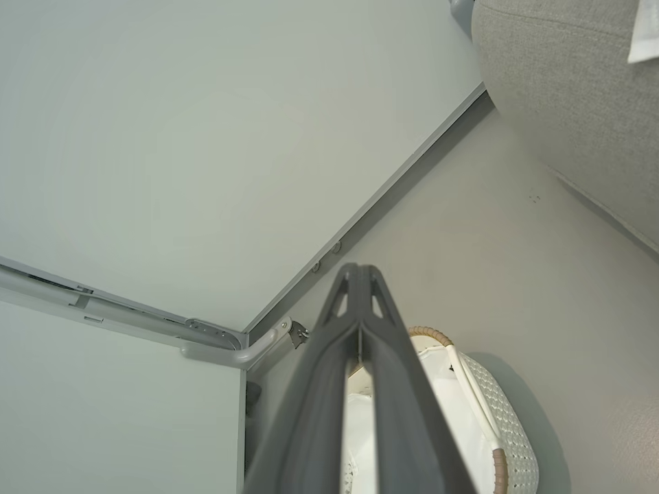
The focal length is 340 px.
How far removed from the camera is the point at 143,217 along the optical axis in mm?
729

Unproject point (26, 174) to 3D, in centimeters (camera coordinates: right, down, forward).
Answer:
(-55.4, -13.3, 62.6)

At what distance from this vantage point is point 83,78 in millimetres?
549

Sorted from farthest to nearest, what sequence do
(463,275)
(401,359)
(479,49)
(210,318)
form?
(210,318) → (463,275) → (479,49) → (401,359)

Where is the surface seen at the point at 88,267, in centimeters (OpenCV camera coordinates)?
(-55.0, 4.8, 78.9)

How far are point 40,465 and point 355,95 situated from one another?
82.3 centimetres

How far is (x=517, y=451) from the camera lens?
32.4cm

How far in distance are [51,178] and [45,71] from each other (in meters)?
0.20

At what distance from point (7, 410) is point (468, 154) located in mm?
962

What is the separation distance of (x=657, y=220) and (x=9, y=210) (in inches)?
38.28

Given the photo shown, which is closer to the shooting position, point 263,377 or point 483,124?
point 483,124

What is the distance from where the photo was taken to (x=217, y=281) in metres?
0.88

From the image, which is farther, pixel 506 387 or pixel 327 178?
pixel 327 178

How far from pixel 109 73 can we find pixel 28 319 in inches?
19.51

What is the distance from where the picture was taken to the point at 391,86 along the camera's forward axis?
0.63 metres

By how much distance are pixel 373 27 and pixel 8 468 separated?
914mm

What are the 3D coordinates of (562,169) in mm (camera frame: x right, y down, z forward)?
(264, -88, 365)

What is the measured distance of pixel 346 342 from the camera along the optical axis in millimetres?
78

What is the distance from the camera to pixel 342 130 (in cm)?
67.2

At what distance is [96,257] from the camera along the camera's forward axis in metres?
0.77

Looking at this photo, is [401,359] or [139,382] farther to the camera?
[139,382]

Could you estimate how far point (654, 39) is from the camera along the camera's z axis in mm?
163

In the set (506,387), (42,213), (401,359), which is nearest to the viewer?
(401,359)
